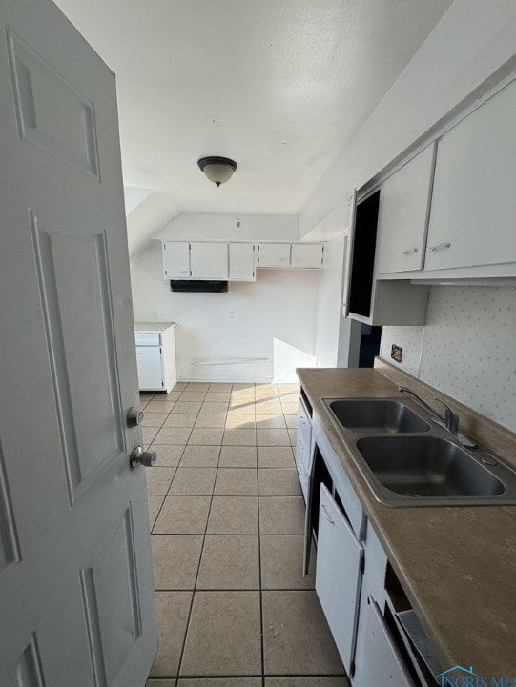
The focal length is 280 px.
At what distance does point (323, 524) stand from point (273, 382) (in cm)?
336

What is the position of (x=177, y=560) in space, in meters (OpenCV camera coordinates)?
(-0.47, 1.27, 1.68)

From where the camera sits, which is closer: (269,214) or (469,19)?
(469,19)

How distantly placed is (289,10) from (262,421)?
3.18 m

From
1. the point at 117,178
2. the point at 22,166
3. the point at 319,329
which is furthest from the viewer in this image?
the point at 319,329

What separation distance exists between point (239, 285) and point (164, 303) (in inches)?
46.2

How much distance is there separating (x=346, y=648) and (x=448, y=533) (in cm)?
67

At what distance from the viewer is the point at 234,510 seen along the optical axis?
205 centimetres

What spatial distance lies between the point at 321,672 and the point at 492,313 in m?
1.65

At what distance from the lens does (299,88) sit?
1403mm

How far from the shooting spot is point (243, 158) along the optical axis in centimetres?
221

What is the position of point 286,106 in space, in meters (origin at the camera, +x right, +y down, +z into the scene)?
(0.16, -1.31, 1.55)

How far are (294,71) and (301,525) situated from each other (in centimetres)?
255

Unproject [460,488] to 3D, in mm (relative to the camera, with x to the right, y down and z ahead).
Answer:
(813, 581, 1154)

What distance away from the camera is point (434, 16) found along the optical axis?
102 cm

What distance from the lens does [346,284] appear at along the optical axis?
5.45 feet

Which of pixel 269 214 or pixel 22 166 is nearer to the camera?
pixel 22 166

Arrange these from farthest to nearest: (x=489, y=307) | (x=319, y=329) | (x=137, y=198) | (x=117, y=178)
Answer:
1. (x=319, y=329)
2. (x=137, y=198)
3. (x=489, y=307)
4. (x=117, y=178)

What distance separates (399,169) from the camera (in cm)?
132

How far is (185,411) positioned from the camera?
362 centimetres

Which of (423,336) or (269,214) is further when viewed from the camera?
(269,214)

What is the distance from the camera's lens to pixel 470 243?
865 mm

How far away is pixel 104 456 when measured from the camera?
79cm
